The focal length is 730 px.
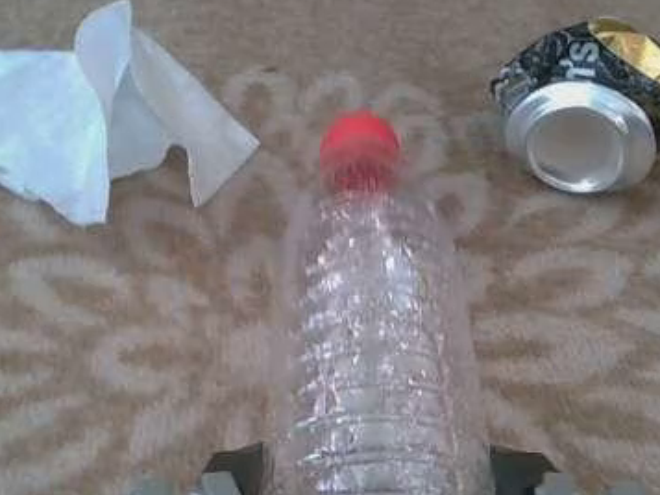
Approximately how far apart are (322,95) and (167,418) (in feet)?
0.744

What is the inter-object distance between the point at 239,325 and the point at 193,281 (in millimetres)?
31

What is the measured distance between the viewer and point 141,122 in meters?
0.332

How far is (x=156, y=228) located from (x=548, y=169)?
7.25 inches

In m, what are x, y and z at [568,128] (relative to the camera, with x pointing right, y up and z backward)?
(0.108, 0.054, -0.331)

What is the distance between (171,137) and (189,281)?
0.260ft

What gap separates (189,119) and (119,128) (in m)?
0.035

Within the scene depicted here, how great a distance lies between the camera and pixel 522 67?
38.5cm

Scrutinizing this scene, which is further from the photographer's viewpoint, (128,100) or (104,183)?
(128,100)

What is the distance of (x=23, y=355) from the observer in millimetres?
262

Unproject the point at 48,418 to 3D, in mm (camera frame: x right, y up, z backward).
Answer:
(-95, -58, -242)

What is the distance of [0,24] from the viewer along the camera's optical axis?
45.7 centimetres

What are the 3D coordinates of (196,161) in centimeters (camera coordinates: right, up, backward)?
(-6.2, 4.0, -34.3)

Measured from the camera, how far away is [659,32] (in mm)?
502

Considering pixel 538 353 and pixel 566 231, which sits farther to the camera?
pixel 566 231

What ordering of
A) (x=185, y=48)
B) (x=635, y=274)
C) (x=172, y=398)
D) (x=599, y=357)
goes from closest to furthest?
(x=172, y=398) < (x=599, y=357) < (x=635, y=274) < (x=185, y=48)

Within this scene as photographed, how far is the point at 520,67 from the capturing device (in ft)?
1.261

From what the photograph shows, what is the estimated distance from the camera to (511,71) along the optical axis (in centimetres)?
38.3

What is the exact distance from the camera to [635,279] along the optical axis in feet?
1.021

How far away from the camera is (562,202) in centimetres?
35.0

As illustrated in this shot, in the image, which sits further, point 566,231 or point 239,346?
point 566,231

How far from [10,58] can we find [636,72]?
310 millimetres

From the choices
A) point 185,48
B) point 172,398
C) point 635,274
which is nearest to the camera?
point 172,398
